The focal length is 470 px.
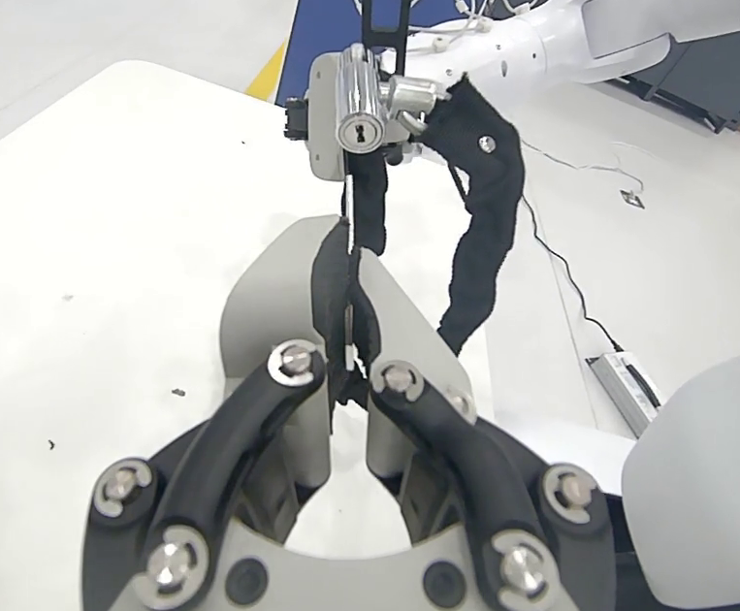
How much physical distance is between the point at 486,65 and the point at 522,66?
39mm

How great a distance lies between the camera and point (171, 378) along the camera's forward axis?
0.38 metres

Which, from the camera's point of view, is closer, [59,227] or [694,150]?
[59,227]

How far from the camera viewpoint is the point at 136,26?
1.98 m

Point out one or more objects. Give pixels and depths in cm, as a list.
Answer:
- silver lock (357, 117): 15.9 cm
- key (348, 331): 12.0 cm

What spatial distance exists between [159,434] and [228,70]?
2068 mm

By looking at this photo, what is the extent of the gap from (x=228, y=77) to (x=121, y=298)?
1890mm

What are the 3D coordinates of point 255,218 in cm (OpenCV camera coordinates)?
(-13.5, -10.2, 53.6)

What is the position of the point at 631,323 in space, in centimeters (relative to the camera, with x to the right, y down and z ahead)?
(98.8, 6.7, 179.0)

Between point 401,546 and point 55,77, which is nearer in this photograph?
point 401,546

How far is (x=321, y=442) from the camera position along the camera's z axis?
9.5cm

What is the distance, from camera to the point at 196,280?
0.45m

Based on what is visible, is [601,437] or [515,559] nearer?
[515,559]

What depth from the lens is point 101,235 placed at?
17.57 inches

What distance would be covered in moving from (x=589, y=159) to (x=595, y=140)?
0.36m

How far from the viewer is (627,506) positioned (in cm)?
47.2

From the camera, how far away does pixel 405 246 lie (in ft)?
1.97

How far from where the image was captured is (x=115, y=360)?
37.4 centimetres
